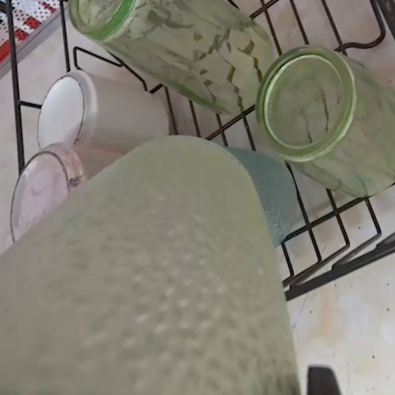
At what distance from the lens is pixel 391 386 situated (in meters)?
0.295

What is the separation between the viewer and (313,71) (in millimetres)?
233

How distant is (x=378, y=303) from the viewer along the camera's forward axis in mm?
306

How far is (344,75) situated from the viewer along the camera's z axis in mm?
221

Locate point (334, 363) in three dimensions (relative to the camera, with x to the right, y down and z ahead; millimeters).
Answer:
(103, 115, 324)

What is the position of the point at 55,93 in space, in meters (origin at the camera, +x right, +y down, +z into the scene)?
(-0.117, -0.087, 0.415)

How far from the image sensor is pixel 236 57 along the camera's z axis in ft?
1.102

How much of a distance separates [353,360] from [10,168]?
1.735 ft

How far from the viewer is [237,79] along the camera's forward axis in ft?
1.138

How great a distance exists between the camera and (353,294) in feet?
1.046

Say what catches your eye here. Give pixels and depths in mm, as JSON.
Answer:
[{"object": "tall green cup", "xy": [165, 28], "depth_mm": 292}, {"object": "short green cup", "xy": [332, 115], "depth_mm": 223}, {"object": "white mug", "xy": [96, 113], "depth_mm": 376}, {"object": "pink mug", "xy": [45, 193], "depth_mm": 336}]

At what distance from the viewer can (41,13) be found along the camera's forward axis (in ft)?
2.322
